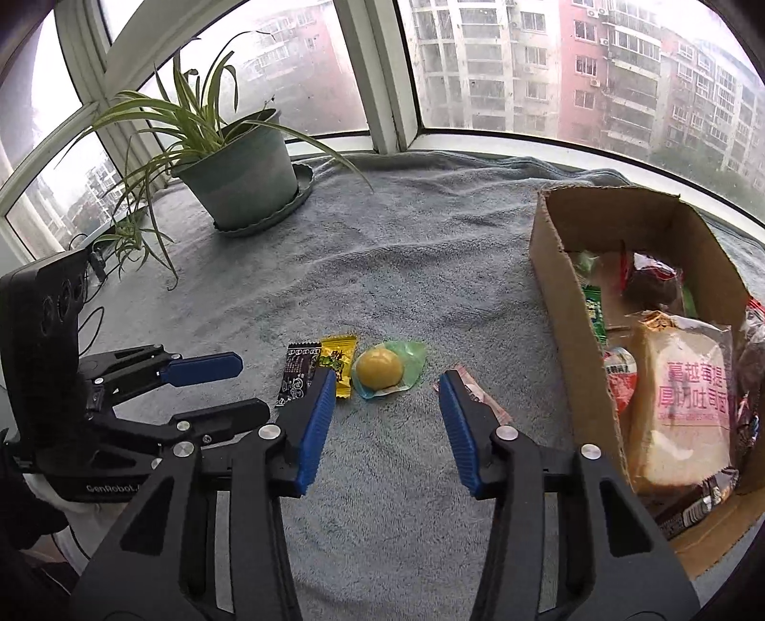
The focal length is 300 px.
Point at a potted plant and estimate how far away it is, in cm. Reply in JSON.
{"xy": [237, 166], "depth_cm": 24.9}
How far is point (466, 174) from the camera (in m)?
0.29
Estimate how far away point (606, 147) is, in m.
0.25
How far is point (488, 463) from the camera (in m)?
0.07
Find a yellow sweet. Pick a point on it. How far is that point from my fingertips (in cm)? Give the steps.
Where the fingertips would meet: pixel (386, 384), depth ~ 12.9 cm
Yellow sweet: pixel (378, 367), depth ~ 17.1 cm
Forward = object depth - fingertip depth = 17.1 - 12.9 = 4.2 cm
Right of the fingertips ~ -0.4 cm
Down from the fingertips ~ 0.2 cm
Total distance = sqrt(forward**2 + right**2 + down**2) = sqrt(4.2**2 + (-0.4)**2 + 0.2**2) = 4.2 cm
